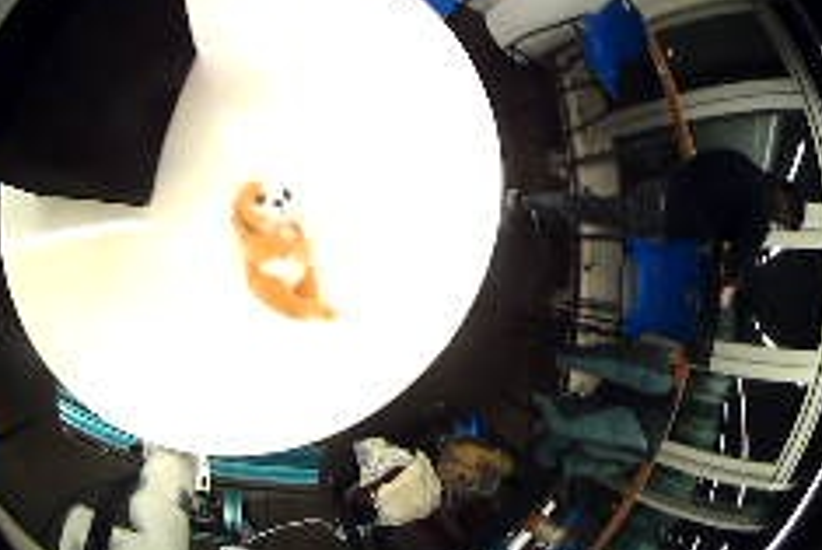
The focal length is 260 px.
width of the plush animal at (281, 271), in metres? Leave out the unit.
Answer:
0.087
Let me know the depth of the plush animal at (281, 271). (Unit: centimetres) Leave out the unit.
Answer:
32.2
